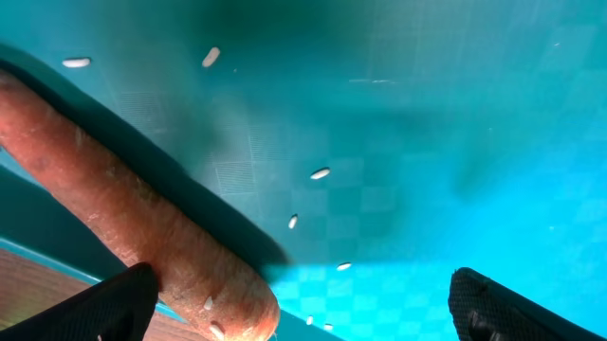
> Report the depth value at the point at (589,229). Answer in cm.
Approximately 13.2 centimeters.
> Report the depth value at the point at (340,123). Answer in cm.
Approximately 9.9 centimeters.
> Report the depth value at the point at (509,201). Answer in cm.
Approximately 12.1 centimeters.
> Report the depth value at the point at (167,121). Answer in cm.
Approximately 9.6 centimeters.
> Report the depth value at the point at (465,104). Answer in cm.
Approximately 9.8 centimeters.
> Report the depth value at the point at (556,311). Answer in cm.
Approximately 16.4 centimeters.
